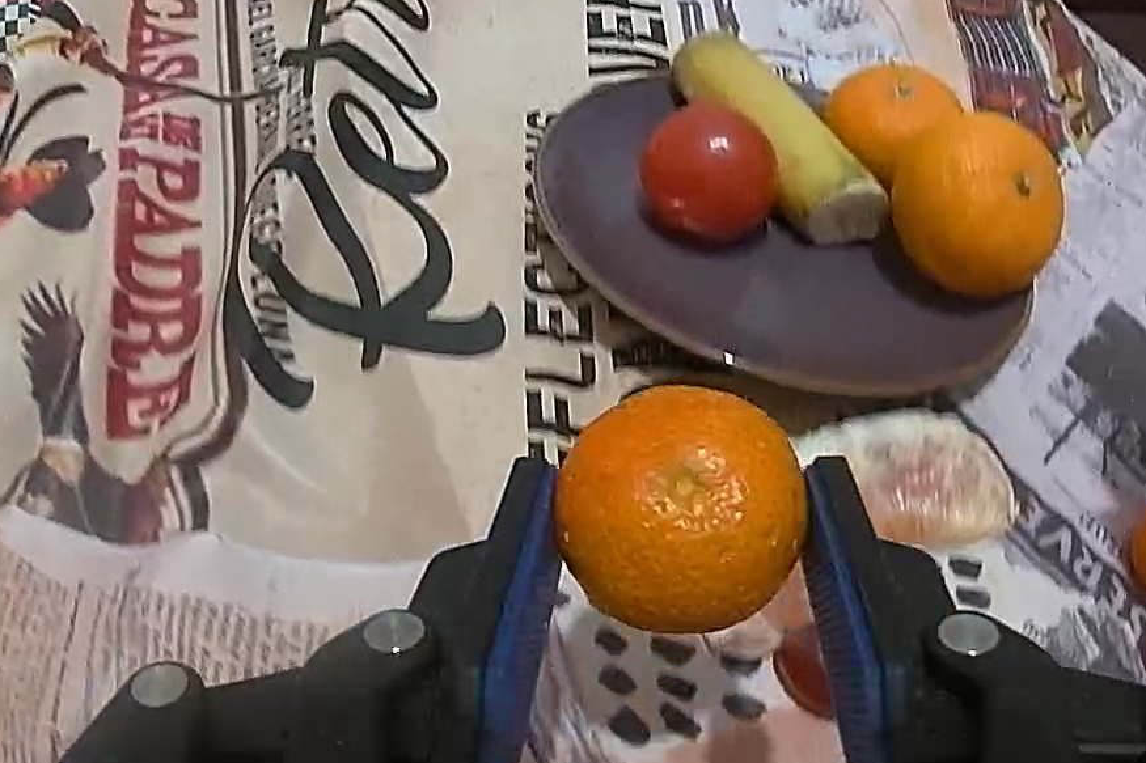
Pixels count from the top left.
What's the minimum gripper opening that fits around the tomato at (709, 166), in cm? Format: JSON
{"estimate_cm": 4.8}
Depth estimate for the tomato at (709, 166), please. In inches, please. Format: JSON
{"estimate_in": 10.7}
